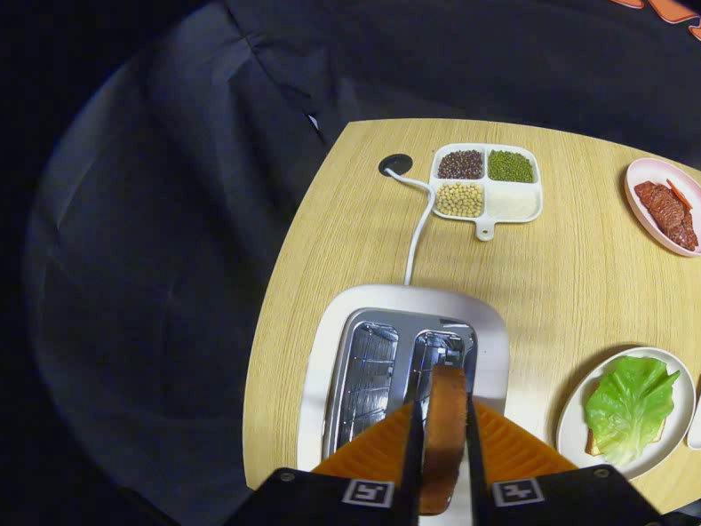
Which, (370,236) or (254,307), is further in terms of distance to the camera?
(254,307)

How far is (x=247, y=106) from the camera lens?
1.977 ft

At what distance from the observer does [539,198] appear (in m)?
0.328

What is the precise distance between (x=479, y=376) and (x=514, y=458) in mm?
70

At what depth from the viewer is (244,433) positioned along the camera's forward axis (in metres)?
0.355

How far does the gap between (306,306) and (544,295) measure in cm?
31.3

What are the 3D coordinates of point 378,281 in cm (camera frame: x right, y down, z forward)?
(3.6, 2.7, 37.7)

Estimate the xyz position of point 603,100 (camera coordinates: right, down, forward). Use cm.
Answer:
(45.4, -41.4, 33.2)

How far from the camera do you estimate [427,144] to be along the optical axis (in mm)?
471

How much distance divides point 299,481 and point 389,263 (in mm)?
335

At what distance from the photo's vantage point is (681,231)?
20.2cm

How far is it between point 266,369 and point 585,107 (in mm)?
806

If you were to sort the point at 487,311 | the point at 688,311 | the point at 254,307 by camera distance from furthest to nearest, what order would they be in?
the point at 254,307 > the point at 688,311 > the point at 487,311

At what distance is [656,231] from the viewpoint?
22.7 centimetres

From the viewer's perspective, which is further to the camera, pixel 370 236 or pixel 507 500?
pixel 370 236

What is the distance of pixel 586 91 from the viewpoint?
342 millimetres

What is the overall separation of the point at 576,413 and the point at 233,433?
843 millimetres

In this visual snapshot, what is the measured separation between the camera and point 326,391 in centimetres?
16.2

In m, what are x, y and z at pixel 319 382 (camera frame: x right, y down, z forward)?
(-0.024, 0.082, 0.166)

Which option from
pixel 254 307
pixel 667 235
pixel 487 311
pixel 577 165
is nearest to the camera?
pixel 487 311

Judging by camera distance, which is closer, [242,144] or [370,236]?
[370,236]

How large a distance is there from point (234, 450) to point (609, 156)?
1.196 m

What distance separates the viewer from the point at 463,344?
15.5cm
